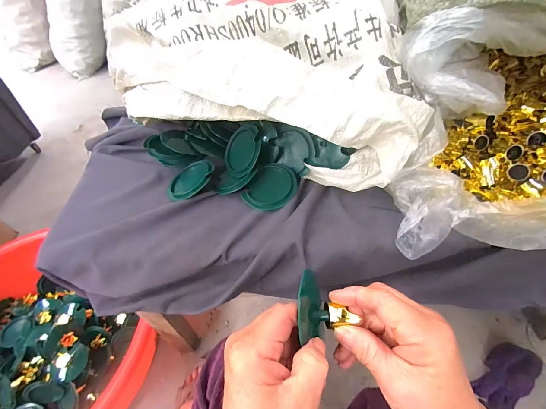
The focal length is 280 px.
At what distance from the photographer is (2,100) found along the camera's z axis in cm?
113.7

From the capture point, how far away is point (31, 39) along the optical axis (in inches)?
75.31

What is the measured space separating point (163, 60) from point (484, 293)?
1.658 feet

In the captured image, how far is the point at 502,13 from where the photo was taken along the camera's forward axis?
0.247 meters

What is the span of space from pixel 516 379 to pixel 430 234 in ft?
1.918

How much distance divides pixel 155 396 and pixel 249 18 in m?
0.770

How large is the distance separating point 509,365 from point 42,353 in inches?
40.73

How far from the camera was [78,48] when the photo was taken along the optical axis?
181.0 cm

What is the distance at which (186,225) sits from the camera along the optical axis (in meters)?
0.353

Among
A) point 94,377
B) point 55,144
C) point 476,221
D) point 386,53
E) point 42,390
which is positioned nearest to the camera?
point 476,221

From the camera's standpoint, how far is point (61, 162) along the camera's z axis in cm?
123.2

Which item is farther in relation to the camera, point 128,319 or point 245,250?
point 128,319

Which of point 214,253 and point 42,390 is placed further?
point 42,390

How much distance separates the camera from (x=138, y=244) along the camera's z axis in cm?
33.0

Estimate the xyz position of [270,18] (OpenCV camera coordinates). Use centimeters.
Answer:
(-0.3, -21.5, 32.0)

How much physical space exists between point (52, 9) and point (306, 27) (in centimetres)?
220.3

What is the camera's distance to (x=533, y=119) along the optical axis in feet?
1.227

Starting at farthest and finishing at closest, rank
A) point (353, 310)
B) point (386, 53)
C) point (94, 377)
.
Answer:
point (94, 377), point (386, 53), point (353, 310)

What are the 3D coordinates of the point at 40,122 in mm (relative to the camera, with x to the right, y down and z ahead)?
(-1131, -400, 1349)

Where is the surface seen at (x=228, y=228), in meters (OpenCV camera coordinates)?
(-0.056, 0.031, 0.348)

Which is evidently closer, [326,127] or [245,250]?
[326,127]

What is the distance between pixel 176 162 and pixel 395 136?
306 millimetres

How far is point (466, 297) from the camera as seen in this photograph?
393mm
